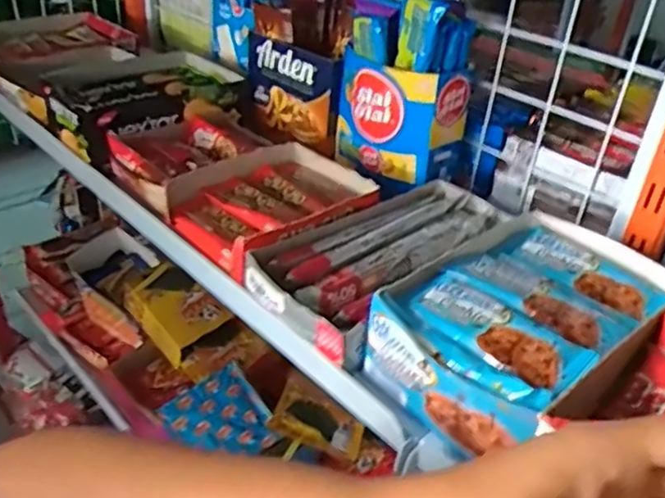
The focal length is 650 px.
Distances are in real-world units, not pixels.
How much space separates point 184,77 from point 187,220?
0.850 feet

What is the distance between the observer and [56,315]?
40.70 inches

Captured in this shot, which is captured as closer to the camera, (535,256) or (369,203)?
(535,256)

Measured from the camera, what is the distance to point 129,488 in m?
0.289

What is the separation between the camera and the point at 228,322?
89.7cm

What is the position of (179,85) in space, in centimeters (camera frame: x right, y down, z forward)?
(-17.4, -18.6, 74.0)

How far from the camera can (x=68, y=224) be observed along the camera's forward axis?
4.583 ft

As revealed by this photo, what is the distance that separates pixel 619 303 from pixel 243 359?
0.562 meters

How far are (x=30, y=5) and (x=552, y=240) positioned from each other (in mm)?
884

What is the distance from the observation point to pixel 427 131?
614mm

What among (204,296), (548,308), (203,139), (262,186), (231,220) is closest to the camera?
(548,308)

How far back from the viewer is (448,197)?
2.075ft

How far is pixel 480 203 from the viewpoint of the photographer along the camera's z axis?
62.7 centimetres

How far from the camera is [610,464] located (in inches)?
8.44

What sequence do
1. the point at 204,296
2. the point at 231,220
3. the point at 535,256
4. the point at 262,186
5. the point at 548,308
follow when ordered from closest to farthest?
the point at 548,308 < the point at 535,256 < the point at 231,220 < the point at 262,186 < the point at 204,296

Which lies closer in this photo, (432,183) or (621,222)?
(621,222)

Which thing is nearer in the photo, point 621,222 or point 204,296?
point 621,222

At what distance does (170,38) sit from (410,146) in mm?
617

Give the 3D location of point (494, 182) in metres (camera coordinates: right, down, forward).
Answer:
(0.170, -0.070, 0.681)

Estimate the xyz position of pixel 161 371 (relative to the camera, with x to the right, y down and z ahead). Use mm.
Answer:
(-242, 174, 924)

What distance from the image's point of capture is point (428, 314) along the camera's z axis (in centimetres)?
42.8

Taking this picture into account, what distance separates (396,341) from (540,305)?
0.101m

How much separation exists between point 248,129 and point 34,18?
1.515 feet
